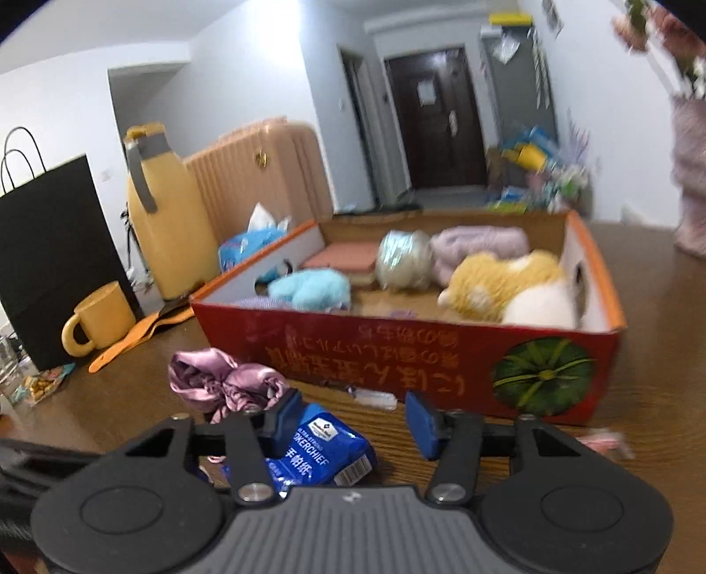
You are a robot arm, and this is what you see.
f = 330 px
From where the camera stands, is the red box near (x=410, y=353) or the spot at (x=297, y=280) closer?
the red box near (x=410, y=353)

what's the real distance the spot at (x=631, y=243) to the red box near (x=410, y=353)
427 mm

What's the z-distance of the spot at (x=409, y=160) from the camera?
4300 mm

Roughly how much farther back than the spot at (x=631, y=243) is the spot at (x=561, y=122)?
1478 mm

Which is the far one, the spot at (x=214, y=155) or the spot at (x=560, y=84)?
the spot at (x=560, y=84)

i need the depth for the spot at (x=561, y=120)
1785 mm

